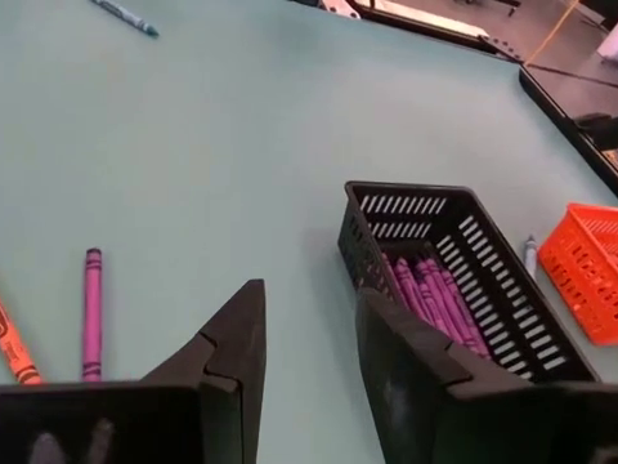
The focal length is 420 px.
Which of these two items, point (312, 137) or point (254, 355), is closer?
point (254, 355)

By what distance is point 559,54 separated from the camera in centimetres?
387.8

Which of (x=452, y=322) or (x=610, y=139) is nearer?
(x=452, y=322)

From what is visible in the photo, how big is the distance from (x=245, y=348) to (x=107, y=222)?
217mm

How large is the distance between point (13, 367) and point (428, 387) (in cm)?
19.1

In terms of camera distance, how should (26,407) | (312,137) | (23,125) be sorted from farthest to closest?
(312,137) > (23,125) > (26,407)

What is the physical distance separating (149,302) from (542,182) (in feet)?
1.462

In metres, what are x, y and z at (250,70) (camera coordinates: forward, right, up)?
(0.432, -0.062, 0.169)

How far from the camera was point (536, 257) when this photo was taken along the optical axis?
0.384m

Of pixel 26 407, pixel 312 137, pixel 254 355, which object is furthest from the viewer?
pixel 312 137

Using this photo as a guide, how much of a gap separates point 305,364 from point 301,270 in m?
0.067

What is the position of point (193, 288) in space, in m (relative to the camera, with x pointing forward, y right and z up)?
(0.245, -0.069, -0.033)

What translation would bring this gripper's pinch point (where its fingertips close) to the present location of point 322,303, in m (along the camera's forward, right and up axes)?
(0.161, 0.006, -0.027)

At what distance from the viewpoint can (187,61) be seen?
404mm

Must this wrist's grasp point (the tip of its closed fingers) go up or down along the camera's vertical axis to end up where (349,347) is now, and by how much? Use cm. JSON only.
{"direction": "down", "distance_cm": 5.1}

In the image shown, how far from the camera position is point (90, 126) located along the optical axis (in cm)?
30.0

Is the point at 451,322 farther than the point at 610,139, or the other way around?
the point at 610,139

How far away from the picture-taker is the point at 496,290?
0.290 meters

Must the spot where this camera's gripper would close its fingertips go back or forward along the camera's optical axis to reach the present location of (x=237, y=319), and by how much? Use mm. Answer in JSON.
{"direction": "back", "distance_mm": 28}

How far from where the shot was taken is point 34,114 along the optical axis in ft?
0.944

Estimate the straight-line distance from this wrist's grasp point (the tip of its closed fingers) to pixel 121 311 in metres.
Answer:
0.153

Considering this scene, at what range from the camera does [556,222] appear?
0.440 meters

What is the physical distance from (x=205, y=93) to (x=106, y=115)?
98 mm

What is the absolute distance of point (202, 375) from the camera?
6.1 cm

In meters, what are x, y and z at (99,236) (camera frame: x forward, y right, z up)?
(0.243, -0.127, -0.003)

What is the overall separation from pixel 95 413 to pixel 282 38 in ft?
1.764

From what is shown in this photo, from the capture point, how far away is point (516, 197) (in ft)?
1.464
